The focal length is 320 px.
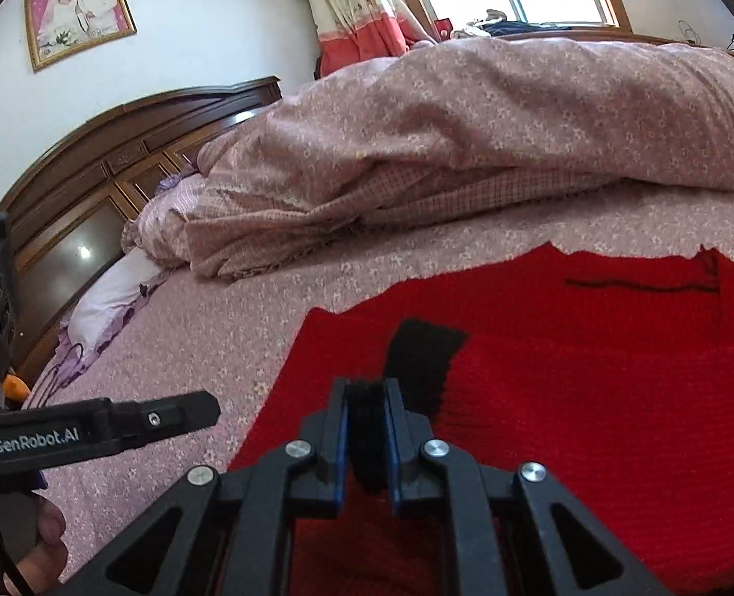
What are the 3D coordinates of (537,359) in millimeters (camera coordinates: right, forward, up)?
(84, 136, -29)

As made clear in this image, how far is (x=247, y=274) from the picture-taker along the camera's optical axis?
1.306ft

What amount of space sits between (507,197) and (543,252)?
0.10m

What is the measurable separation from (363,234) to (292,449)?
30.3cm

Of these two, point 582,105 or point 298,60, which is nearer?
point 582,105

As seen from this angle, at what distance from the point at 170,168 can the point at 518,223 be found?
1.28 meters

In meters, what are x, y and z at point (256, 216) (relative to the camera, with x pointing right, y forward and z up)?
(-0.129, 0.347, 0.097)

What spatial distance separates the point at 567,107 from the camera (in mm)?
191

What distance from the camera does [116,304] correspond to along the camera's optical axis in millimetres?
539

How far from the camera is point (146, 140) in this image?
95.0 centimetres

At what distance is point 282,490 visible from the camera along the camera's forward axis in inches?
2.39

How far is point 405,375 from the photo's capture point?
0.464 ft

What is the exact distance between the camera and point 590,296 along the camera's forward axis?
0.513 ft

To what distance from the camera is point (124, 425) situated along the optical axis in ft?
0.26

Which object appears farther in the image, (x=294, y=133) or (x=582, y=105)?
(x=294, y=133)

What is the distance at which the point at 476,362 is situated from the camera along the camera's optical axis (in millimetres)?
139

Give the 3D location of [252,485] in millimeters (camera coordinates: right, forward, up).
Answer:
(-27, 61, -44)

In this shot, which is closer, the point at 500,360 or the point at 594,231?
the point at 500,360

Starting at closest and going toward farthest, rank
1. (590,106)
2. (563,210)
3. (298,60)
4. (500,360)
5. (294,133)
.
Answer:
(500,360)
(590,106)
(563,210)
(294,133)
(298,60)

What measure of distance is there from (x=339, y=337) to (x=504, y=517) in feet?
0.49

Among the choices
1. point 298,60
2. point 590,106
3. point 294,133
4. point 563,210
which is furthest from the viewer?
point 298,60

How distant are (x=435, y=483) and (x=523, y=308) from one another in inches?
5.27

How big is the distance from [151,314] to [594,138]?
26.12 inches
